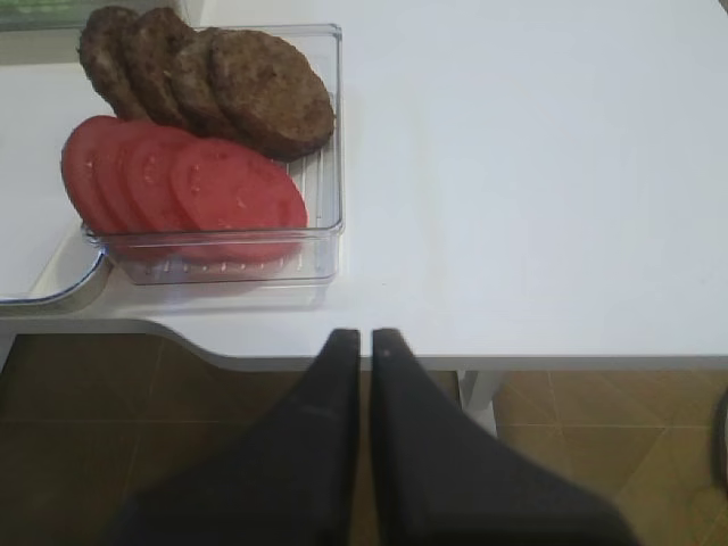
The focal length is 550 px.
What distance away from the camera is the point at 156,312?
12.24 inches

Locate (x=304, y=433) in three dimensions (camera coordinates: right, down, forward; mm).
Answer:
(-8, 24, 75)

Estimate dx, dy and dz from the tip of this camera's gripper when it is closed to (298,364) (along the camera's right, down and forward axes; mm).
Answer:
(-36, 33, 176)

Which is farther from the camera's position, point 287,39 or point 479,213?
point 287,39

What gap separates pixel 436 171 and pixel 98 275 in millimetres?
218

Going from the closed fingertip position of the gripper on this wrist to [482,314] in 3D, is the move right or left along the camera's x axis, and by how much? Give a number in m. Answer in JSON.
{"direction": "right", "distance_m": 0.065}

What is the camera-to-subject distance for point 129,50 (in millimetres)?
327

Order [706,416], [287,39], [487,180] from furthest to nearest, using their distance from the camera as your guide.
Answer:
1. [706,416]
2. [287,39]
3. [487,180]

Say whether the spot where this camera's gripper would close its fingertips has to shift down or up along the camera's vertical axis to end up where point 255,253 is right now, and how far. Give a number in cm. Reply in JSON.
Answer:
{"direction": "up", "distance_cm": 2.7}

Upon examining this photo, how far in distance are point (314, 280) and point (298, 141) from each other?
0.095 m

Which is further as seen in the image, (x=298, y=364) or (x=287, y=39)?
(x=287, y=39)

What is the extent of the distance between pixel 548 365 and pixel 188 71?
0.270m

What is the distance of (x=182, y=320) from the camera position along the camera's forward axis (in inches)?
12.14

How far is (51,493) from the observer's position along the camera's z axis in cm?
101.4

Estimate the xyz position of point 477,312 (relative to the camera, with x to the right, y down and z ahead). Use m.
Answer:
(0.062, 0.032, 0.311)

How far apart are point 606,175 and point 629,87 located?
0.102 m

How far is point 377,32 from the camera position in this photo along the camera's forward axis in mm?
474

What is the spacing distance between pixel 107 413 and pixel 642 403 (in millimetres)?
1060

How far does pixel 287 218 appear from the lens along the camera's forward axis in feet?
1.095

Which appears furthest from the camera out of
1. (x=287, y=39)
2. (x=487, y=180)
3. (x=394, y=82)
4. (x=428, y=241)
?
(x=394, y=82)

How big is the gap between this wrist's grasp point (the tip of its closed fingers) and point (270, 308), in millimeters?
199

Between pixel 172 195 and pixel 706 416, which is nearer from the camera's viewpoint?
pixel 172 195

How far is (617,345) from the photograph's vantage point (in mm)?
299

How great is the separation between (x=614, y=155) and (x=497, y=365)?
182 millimetres

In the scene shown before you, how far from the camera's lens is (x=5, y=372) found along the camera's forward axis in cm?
115.1

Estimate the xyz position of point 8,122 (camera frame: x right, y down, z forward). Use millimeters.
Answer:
(-259, -96, 404)

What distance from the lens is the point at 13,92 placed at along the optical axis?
424 mm
